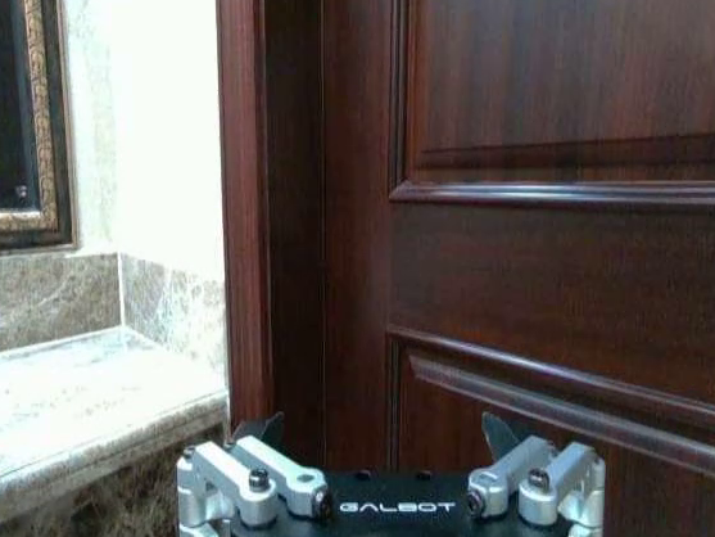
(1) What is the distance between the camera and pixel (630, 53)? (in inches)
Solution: approx. 14.5in
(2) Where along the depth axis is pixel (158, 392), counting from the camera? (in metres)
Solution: approx. 0.591m
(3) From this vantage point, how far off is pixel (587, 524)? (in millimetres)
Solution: approx. 156mm
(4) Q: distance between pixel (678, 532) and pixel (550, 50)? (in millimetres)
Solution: approx. 353mm
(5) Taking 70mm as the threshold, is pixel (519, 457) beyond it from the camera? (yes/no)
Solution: yes
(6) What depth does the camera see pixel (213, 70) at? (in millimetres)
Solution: approx. 612mm
